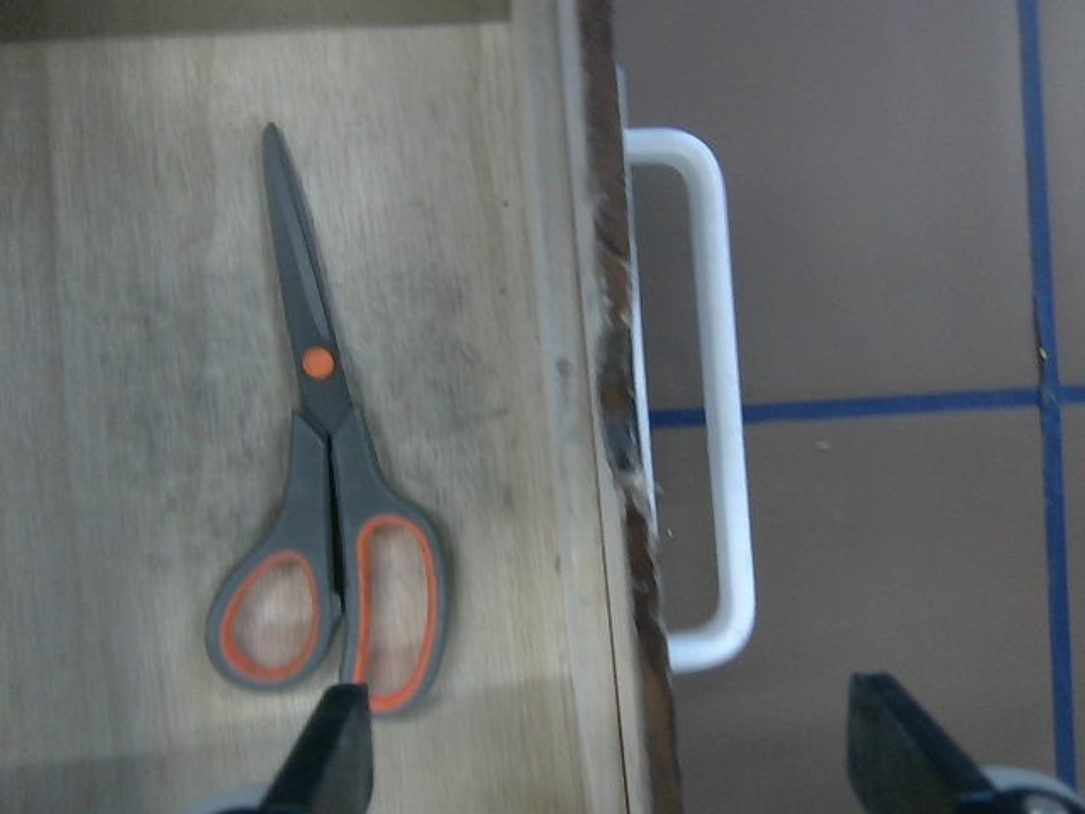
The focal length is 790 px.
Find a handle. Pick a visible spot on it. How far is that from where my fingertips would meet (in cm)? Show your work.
Where the fingertips would meet: pixel (604, 693), depth ≈ 16.0 cm
Handle: pixel (255, 652), depth ≈ 26.1 cm
Forward = object depth − fingertip depth = 26.1 − 16.0 = 10.1 cm
Right of the fingertips ≈ -10.8 cm
Down from the fingertips ≈ 2.2 cm
Total distance = √(forward² + right² + down²) = √(10.1² + (-10.8)² + 2.2²) = 14.9 cm
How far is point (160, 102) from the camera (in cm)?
25.6
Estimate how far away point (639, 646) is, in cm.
20.9
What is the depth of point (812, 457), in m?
0.387
